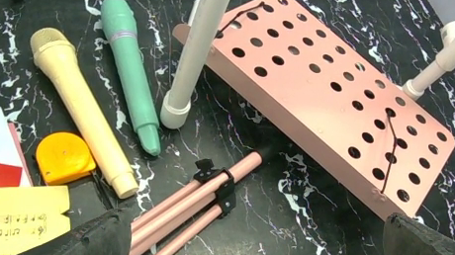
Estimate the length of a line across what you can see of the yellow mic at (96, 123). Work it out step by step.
True span ≈ 23.1 cm
Opposite edges: (39, 31), (137, 189)
Span in the image = √((137 − 39)² + (189 − 31)²) = 186 px
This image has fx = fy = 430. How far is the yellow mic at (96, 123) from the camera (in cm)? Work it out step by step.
Depth = focal length × true span / span in the image = 430 × 23.1 / 186 = 53.4 cm
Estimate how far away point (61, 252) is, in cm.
10.2
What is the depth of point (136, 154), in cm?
53.5
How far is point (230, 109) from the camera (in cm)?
61.8
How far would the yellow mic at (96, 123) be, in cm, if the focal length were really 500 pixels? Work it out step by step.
Depth = focal length × true span / span in the image = 500 × 23.1 / 186 = 62.1 cm
